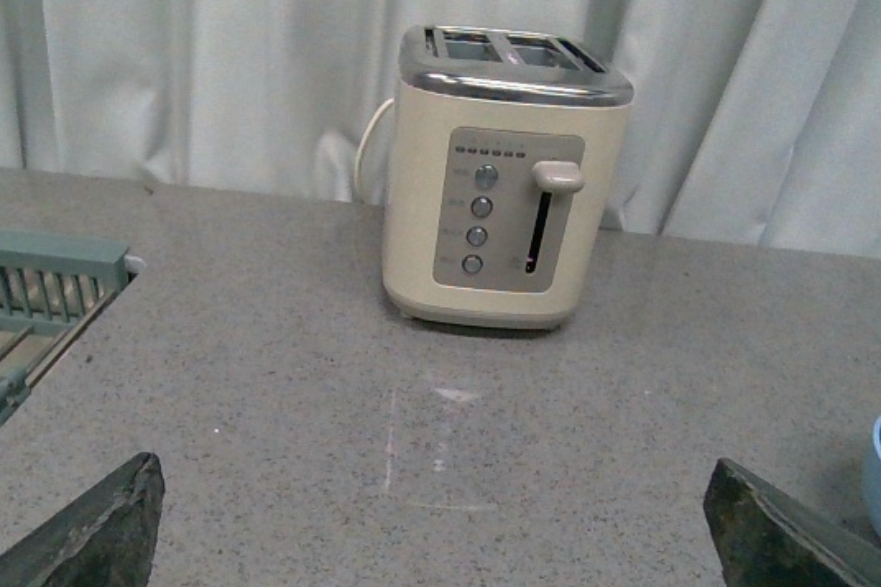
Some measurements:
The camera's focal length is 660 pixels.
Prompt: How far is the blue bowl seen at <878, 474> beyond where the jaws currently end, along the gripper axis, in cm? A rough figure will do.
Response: About 17 cm along the axis.

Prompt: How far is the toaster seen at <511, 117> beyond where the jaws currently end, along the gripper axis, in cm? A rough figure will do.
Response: About 34 cm along the axis.

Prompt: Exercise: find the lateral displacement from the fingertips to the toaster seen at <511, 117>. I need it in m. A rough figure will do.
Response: 0.08 m to the right, more or less.

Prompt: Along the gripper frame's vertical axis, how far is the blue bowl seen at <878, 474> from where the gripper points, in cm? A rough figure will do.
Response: Move the gripper 15 cm down.

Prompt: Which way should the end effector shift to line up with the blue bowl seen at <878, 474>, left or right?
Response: Right, I think.

